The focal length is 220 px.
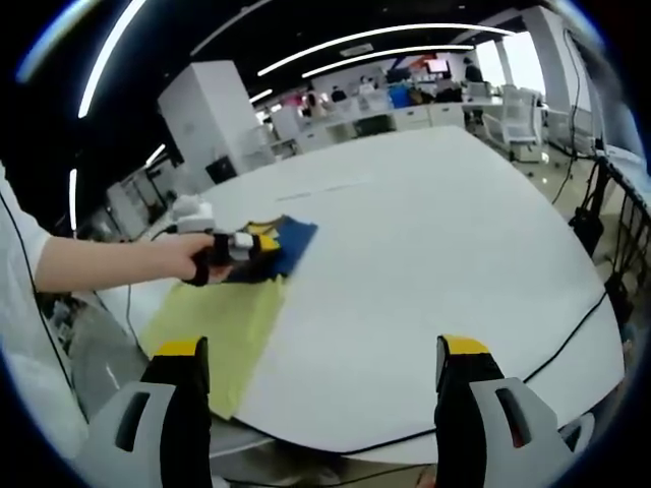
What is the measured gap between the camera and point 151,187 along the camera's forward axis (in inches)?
202.30

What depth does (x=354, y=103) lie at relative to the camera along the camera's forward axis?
2.016 metres

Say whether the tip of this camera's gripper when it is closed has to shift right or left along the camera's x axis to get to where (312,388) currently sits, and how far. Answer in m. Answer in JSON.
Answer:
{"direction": "left", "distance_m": 0.021}

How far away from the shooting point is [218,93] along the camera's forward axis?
7.768ft

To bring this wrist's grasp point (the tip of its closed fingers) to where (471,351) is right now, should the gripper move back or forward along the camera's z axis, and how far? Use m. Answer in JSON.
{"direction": "back", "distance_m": 0.052}

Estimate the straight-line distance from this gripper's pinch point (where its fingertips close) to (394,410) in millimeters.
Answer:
117

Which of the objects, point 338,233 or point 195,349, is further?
point 338,233

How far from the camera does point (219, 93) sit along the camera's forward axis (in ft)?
7.827

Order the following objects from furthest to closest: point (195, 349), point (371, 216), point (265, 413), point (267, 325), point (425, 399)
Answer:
1. point (371, 216)
2. point (267, 325)
3. point (265, 413)
4. point (425, 399)
5. point (195, 349)

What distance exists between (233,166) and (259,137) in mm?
582

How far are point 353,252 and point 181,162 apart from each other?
3.867m

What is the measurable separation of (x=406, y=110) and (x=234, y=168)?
2.375m

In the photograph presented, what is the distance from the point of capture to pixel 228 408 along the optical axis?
0.628 feet

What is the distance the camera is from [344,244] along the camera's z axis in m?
0.380

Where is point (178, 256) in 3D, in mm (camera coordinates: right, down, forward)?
(-198, 17, 252)

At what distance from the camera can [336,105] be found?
2.083m

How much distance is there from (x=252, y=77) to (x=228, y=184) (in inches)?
199.59

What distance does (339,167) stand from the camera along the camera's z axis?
2.450 ft

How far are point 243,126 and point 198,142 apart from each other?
2.467 feet

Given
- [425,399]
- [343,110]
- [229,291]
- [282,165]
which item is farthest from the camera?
[343,110]

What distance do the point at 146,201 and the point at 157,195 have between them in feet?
1.383

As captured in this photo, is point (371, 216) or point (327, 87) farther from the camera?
point (327, 87)

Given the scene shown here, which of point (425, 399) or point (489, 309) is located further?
point (489, 309)

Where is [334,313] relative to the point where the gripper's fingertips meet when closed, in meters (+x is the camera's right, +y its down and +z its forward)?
(0.005, 0.034, 0.143)

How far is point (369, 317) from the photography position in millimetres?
247

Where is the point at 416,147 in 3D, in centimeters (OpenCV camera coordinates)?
(34.4, -35.1, 67.5)

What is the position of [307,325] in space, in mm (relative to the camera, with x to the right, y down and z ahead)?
(-18, 106, 269)
